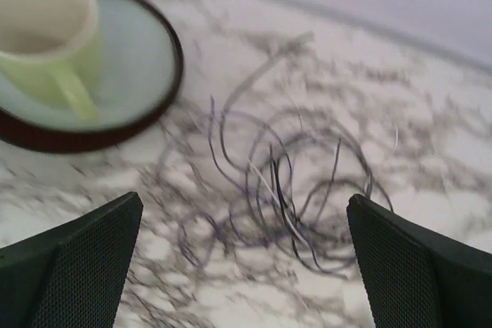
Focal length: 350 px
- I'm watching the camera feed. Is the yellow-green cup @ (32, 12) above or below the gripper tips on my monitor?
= above
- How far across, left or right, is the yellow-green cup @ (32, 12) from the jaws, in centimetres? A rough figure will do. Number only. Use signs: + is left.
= 15
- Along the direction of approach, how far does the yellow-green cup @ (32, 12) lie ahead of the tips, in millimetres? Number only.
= 160
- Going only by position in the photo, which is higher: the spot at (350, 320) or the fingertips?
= the fingertips
